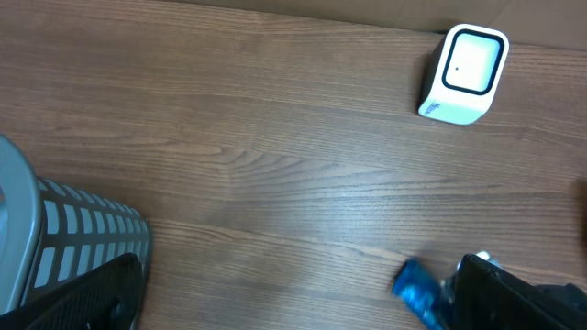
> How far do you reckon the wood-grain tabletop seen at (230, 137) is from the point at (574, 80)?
584mm
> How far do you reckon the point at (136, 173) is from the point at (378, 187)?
379mm
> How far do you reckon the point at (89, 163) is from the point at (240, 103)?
258mm
